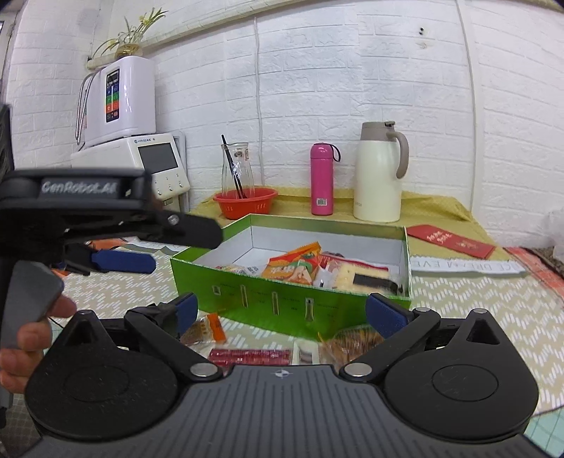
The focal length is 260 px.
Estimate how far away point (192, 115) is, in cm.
82.4
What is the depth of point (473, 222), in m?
0.619
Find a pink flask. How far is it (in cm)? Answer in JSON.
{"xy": [322, 180], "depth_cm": 70.1}
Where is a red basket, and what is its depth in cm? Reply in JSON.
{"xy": [245, 203], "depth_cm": 67.1}
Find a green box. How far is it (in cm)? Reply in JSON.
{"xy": [282, 303], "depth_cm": 25.6}
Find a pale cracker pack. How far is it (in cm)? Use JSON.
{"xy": [367, 277], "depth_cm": 26.4}
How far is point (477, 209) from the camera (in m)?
0.649
